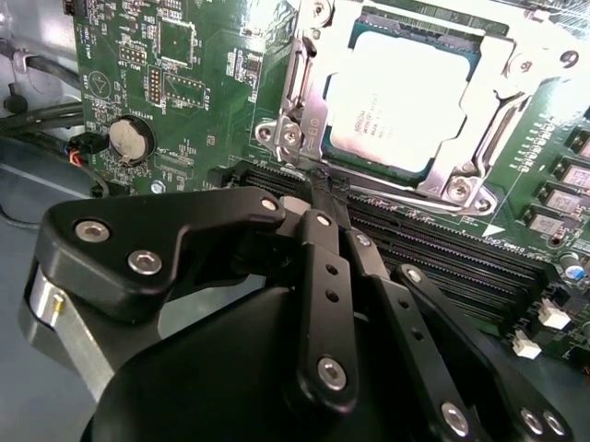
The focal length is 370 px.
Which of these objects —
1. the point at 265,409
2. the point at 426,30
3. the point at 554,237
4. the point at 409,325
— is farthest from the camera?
the point at 554,237

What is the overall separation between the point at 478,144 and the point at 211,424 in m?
0.123

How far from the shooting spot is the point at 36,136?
220 mm

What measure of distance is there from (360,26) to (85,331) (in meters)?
0.118

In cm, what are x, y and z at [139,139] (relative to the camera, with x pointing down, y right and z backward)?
(-3.8, -7.3, -17.2)

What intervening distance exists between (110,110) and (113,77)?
0.017 m

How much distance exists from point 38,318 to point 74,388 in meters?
0.061

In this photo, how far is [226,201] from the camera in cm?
10.1

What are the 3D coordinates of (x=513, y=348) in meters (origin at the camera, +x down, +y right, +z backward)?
(0.056, 0.095, -0.157)

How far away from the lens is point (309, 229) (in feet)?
0.354

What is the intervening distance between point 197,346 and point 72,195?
0.174 metres

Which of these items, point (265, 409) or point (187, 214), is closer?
point (265, 409)

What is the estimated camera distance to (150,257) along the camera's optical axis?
0.072 m

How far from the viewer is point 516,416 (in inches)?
2.92

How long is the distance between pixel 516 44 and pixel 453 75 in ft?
0.066

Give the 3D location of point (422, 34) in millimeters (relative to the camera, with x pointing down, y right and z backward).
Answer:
(-60, 42, -118)

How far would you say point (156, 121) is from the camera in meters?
0.171

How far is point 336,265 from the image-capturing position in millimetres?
95

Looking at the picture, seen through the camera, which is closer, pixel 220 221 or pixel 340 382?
pixel 340 382

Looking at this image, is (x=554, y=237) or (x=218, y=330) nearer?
(x=218, y=330)

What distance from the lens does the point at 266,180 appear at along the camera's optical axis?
0.165 m

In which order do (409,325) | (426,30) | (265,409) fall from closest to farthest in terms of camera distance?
1. (265,409)
2. (409,325)
3. (426,30)

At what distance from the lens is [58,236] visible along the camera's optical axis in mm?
66
